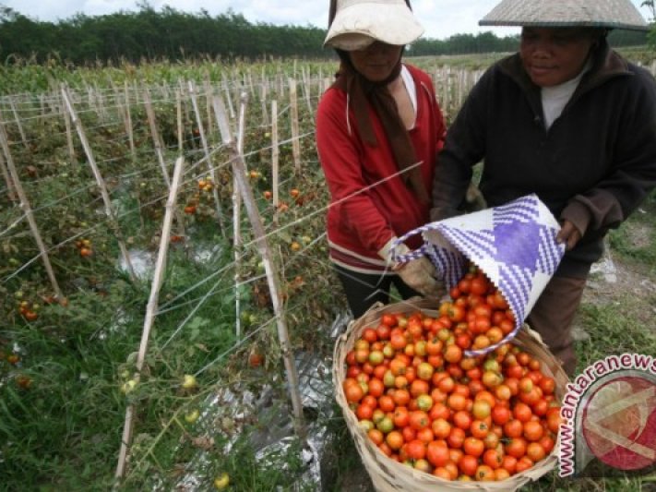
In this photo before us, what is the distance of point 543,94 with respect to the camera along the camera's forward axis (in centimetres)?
149

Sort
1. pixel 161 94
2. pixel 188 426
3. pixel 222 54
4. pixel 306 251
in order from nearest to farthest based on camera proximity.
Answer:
pixel 188 426 < pixel 306 251 < pixel 161 94 < pixel 222 54

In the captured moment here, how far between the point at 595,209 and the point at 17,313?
3.26 meters

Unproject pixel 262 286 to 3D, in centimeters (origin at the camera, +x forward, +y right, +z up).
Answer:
(224, -35, -22)

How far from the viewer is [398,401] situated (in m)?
1.41

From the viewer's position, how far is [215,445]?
162cm

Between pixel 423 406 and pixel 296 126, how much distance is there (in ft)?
8.67

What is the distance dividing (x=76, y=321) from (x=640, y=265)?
4451mm

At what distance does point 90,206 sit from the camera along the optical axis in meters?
3.63

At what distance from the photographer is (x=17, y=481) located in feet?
6.51

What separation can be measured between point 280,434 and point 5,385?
5.02 feet

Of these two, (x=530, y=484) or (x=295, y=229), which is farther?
(x=295, y=229)

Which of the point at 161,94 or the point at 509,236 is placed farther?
the point at 161,94

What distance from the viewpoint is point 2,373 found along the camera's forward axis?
2.33 m

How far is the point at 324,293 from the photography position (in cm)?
207

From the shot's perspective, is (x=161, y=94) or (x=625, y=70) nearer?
(x=625, y=70)

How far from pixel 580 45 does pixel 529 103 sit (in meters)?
0.25

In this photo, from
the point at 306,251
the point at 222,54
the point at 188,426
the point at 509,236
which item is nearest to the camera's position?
the point at 509,236

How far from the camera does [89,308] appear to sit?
2.69m

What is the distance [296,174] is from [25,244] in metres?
2.06

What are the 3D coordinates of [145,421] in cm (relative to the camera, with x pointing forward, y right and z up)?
(221, -96, -92)

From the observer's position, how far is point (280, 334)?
66.8 inches

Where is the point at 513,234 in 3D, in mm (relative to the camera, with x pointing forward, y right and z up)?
(1322, 588, 35)
